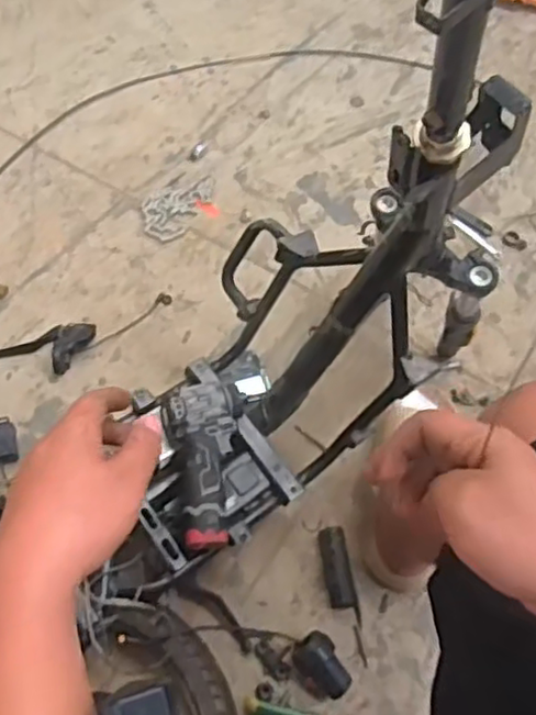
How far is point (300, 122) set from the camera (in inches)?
54.99

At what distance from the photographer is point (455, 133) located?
57.6cm

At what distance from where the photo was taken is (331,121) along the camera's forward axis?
1.42 m

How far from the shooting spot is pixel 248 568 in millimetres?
1002

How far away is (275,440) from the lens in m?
1.07

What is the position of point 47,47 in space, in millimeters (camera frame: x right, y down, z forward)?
(-458, -644, 1425)

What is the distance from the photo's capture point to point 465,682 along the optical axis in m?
0.54

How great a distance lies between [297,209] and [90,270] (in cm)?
38.3

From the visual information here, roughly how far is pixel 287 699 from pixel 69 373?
0.53m

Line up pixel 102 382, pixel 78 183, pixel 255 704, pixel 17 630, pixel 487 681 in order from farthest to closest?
pixel 78 183 → pixel 102 382 → pixel 255 704 → pixel 487 681 → pixel 17 630

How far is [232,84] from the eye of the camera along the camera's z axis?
4.629 ft

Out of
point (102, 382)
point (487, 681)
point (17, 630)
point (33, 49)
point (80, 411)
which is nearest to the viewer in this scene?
point (17, 630)

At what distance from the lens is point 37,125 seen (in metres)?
1.32

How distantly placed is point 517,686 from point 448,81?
0.40 metres

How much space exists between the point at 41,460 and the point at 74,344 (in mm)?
703

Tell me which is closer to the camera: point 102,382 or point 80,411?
point 80,411

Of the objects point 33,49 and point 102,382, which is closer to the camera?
point 102,382

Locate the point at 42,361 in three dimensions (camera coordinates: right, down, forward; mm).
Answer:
(-351, 6, 1111)

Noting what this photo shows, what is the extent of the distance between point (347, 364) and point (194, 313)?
261mm

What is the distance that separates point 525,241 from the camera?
51.42 inches

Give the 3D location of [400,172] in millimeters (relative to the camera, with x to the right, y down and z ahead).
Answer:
(108, -152, 595)

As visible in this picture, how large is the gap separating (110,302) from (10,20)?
763 millimetres

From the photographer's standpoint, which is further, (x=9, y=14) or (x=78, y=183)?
(x=9, y=14)
